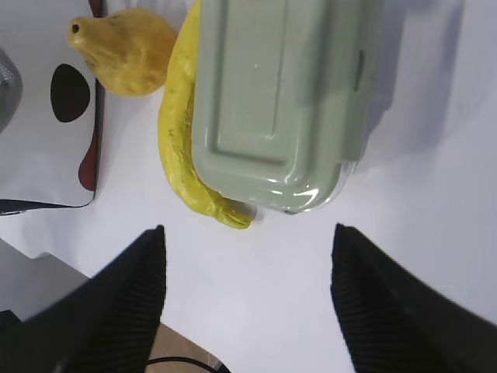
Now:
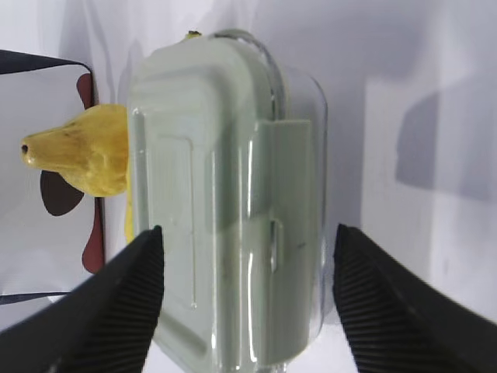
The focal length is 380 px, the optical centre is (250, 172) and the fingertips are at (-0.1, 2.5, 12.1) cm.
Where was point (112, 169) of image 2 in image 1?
[147, 64]
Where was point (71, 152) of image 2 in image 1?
[115, 40]
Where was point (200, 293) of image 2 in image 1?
[281, 122]
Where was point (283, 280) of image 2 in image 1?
[361, 99]
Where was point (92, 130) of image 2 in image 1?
[134, 24]
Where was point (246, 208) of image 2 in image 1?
[341, 39]
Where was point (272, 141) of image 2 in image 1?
out of view
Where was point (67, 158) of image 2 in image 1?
[111, 45]
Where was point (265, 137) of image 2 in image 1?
out of view
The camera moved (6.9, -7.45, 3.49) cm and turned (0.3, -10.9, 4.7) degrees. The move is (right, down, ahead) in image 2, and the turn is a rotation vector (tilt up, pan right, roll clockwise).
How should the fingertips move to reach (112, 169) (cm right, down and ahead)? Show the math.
Match in image 1: (147, 64)
Lens distortion: small
Corrected for the turn = (147, 64) rotated by (-0.3, 10.9, -4.7) degrees = (214, 75)
Parallax in x = 214 - 112 = 102 px
Pixels from centre = 214 - 250 = -36 px
Depth = (focal length * move right - pixels from centre * move ahead) / parallax = (380 * 6.9 - (-36) * 3.49) / 102 = (2622 - (-125.64)) / 102 = 2747.64 / 102 = 26.9 cm
Right of the camera = (x - centre x) * depth / focal length = (112 - 250) * 26.9 / 380 = -9.8 cm
Down from the camera = (y - centre y) * depth / focal length = (169 - 172) * 26.9 / 380 = -0.2 cm
From the fingertips = (right, down, depth) - fingertips = (-9.8, -0.2, 26.9) - (-0.1, 2.5, 12.1) = (-9.7, -2.7, 14.8) cm
Is that point where the fingertips would close? no
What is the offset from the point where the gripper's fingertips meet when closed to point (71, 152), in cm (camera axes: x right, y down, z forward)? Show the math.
Match in image 1: (115, 40)
Lens distortion: small
Corrected for the turn = (115, 40) rotated by (-0.3, 10.9, -4.7) degrees = (183, 57)
Parallax in x = 183 - 71 = 112 px
Pixels from centre = 183 - 250 = -67 px
Depth = (focal length * move right - pixels from centre * move ahead) / parallax = (380 * 6.9 - (-67) * 3.49) / 112 = (2622 - (-233.83)) / 112 = 2855.83 / 112 = 25.5 cm
Right of the camera = (x - centre x) * depth / focal length = (71 - 250) * 25.5 / 380 = -12.0 cm
Down from the camera = (y - centre y) * depth / focal length = (152 - 172) * 25.5 / 380 = -1.3 cm
From the fingertips = (right, down, depth) - fingertips = (-12.0, -1.3, 25.5) - (-0.1, 2.5, 12.1) = (-11.9, -3.8, 13.4) cm
Is that point where the fingertips would close? no
